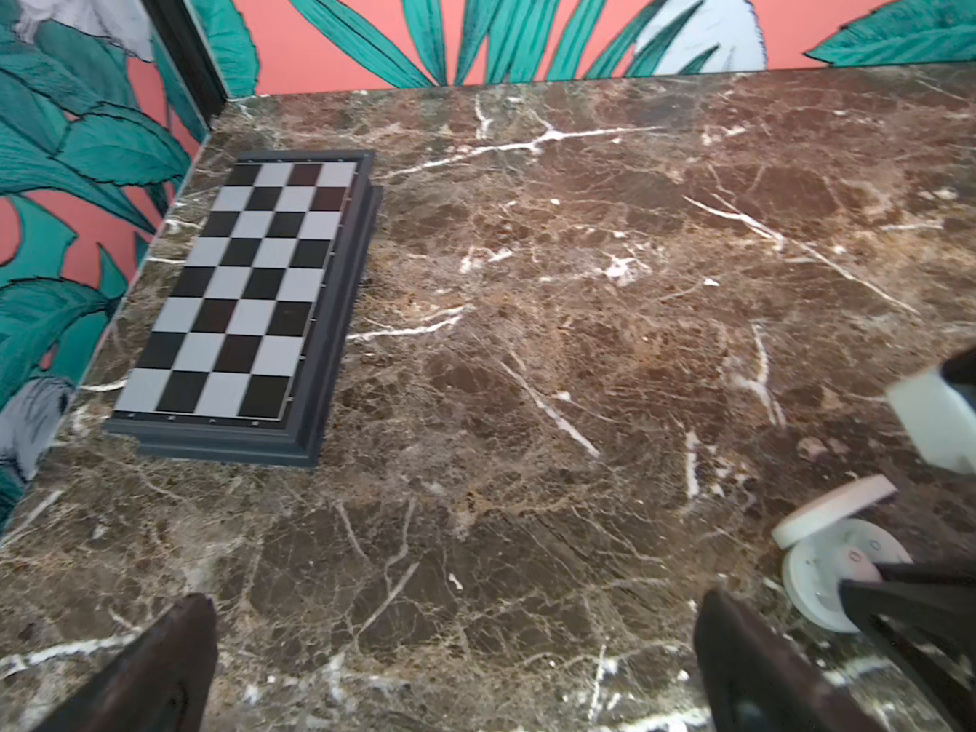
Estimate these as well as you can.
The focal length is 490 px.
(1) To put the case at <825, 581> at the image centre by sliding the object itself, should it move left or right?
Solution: Left
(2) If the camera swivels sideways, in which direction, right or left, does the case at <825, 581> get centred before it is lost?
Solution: Right
